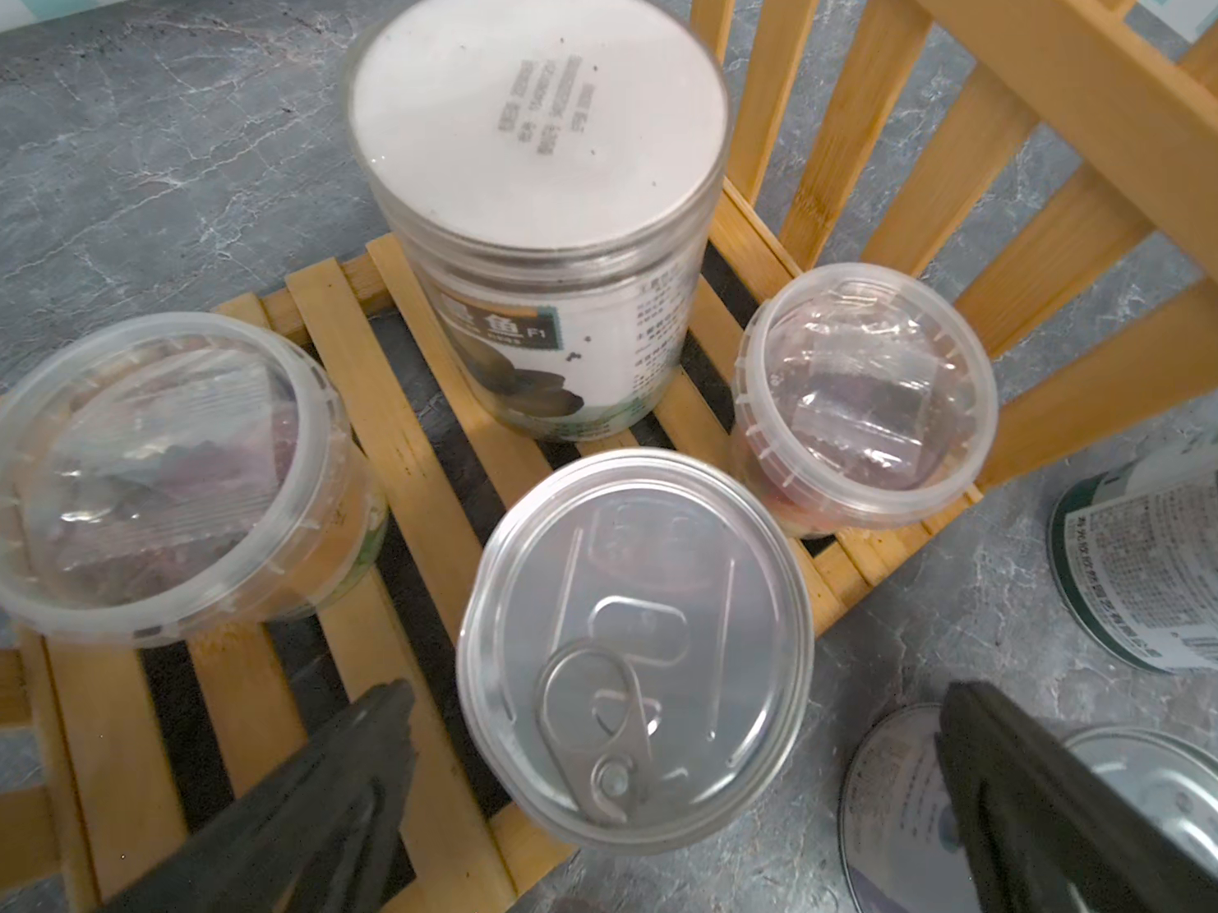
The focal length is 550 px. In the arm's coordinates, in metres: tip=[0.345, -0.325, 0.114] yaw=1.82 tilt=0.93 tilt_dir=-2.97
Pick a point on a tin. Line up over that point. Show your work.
Tin: at (638, 636)
Where the gripper would land: (660, 714)
Gap right in the image ≈ -0.005 m
Gap up in the image ≈ 0.015 m
Image right, in the arm's axes = (cos(yaw), sin(yaw)) = (cos(1.82), sin(1.82)) = (-0.247, 0.969)
Image up, in the arm's axes = (-sin(yaw), cos(yaw)) = (-0.969, -0.247)
Move = gap right · image right + gap up · image up = -0.005 · (-0.247, 0.969) + 0.015 · (-0.969, -0.247) = (-0.013, -0.009) m
Goal = tip + move = (0.345, -0.325) + (-0.013, -0.009) = (0.332, -0.334) m
Distance to move = √((-0.013)² + (-0.009)²) = 0.016 m
Lined up before the move (within 0.02 m)? 0.016 < 0.02, so yes
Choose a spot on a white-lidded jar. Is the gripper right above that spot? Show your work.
White-lidded jar: at (539, 99)
Where the gripper would land: (660, 714)
Gap right in the image ≈ -0.031 m
Gap up in the image ≈ 0.116 m
Image right, in the arm's axes = (cos(yaw), sin(yaw)) = (cos(1.82), sin(1.82)) = (-0.247, 0.969)
Image up, in the arm's axes = (-sin(yaw), cos(yaw)) = (-0.969, -0.247)
Move = gap right · image right + gap up · image up = -0.031 · (-0.247, 0.969) + 0.116 · (-0.969, -0.247) = (-0.105, -0.059) m
Goal = tip + move = (0.345, -0.325) + (-0.105, -0.059) = (0.240, -0.384) m
Distance to move = √((-0.105)² + (-0.059)²) = 0.120 m
Lined up (within 0.02 m)? 0.120 ≥ 0.02, so no
